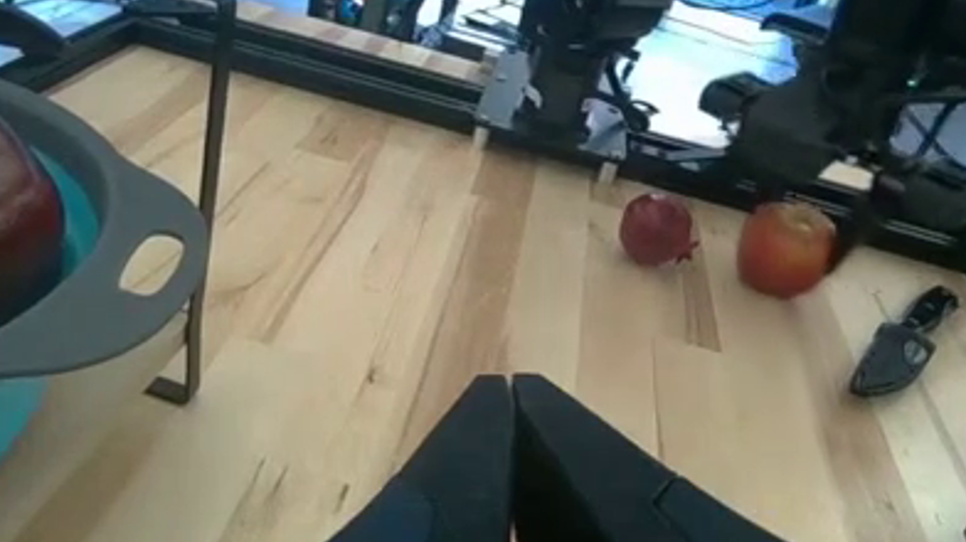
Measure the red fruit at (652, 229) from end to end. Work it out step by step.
Real size: about 4.9 cm
Opposite edges: (619, 236), (692, 222)
Apparent size = sqrt((692 - 619)^2 + (236 - 222)^2) = 74 px
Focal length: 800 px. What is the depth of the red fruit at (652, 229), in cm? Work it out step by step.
Depth = focal length * real size / apparent size = 800 * 4.9 / 74 = 53.0 cm
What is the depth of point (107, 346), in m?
0.186
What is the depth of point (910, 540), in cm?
37.8
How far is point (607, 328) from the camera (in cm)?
47.3
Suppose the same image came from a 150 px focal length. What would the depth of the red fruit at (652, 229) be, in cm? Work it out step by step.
Depth = focal length * real size / apparent size = 150 * 4.9 / 74 = 9.9 cm
